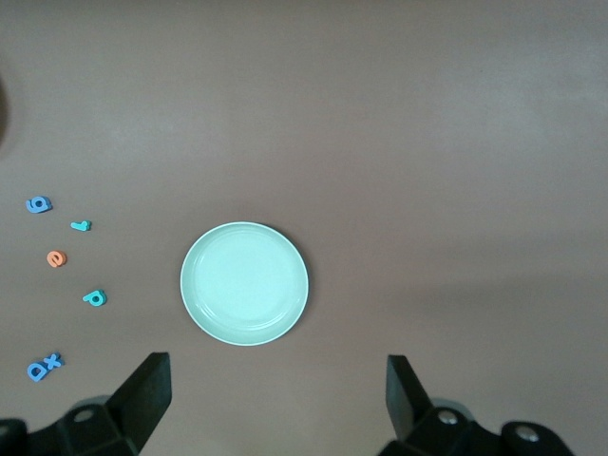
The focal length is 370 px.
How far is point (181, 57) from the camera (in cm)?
53.8
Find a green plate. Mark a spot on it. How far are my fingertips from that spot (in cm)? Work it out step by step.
Where the fingertips would meet: at (282, 363), depth ≈ 16.4 cm
Green plate: at (245, 282), depth ≈ 58.6 cm
Forward = object depth - fingertip depth = 58.6 - 16.4 = 42.2 cm
Right of the fingertips ≈ -8.6 cm
Down from the fingertips ≈ 2.5 cm
Total distance = √(forward² + right² + down²) = √(42.2² + (-8.6)² + 2.5²) = 43.1 cm
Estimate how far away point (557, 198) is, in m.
0.550
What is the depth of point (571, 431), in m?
0.607
